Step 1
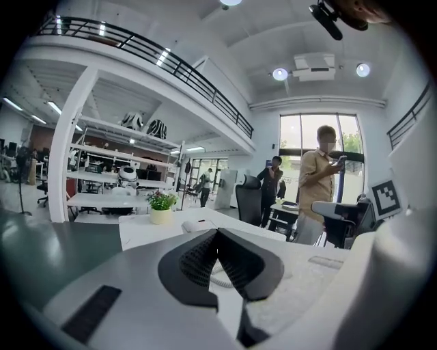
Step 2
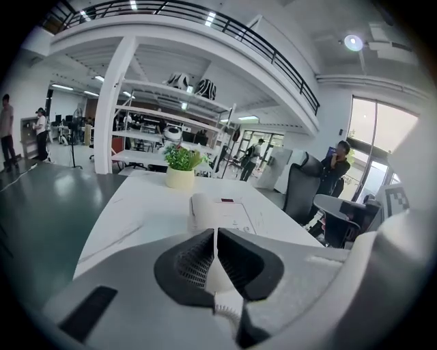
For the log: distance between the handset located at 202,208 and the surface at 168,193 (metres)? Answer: 0.20 m
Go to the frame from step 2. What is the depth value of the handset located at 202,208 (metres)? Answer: 0.21 m
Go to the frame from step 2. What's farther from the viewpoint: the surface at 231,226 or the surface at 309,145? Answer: The surface at 309,145
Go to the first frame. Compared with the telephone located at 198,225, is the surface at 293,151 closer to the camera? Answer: No
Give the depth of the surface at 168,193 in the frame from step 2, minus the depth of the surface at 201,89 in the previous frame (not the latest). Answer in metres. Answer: -1.84 m
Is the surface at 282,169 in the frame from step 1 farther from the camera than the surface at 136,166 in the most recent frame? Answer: Yes
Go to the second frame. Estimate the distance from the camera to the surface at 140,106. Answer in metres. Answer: 4.13 m
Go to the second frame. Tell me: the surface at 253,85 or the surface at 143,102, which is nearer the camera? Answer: The surface at 253,85
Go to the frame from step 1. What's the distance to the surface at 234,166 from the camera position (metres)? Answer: 4.67 m
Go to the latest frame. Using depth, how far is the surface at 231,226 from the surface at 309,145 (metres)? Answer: 4.13 m
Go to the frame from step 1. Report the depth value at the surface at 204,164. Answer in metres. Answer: 5.93 m
